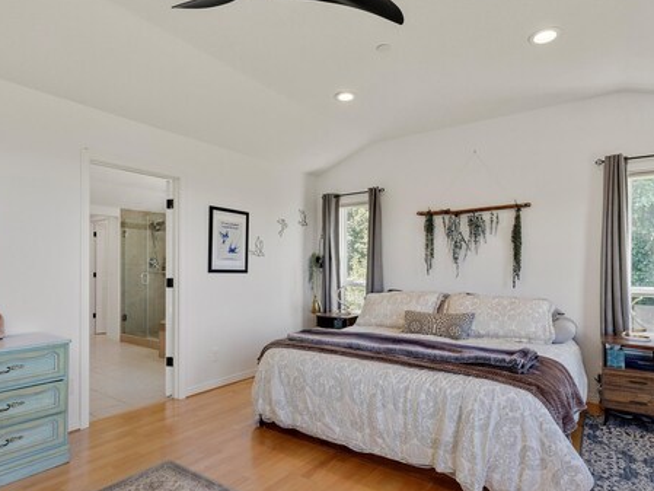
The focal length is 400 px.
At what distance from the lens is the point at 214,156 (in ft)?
14.2

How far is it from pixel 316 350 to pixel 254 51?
2158mm

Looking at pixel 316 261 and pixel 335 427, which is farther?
pixel 316 261

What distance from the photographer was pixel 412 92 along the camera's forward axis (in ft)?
11.7

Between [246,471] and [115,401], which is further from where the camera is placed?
[115,401]

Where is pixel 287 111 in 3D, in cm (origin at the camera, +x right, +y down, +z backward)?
(-37, -127, -394)

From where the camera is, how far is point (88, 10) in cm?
243

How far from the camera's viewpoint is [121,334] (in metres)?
6.75

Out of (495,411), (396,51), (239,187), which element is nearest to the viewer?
(495,411)

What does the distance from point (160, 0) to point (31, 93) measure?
136 cm

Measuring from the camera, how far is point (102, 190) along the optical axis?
600 centimetres

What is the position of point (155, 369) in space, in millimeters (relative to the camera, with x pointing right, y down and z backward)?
(-2118, 1541, -4961)

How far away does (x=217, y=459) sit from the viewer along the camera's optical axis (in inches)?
103

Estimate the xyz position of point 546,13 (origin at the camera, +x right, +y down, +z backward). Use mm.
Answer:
(1266, -1323, -2361)

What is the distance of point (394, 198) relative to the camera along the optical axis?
193 inches

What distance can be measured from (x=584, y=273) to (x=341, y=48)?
2941 mm

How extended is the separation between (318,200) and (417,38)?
10.3 feet

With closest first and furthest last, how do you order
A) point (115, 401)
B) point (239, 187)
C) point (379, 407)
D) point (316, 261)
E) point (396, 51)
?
1. point (379, 407)
2. point (396, 51)
3. point (115, 401)
4. point (239, 187)
5. point (316, 261)

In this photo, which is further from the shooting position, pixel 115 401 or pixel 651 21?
pixel 115 401

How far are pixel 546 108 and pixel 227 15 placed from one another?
3.13 m

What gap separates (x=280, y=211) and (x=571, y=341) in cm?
345

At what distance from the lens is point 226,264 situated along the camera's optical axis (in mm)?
4390

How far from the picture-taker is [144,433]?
303 cm
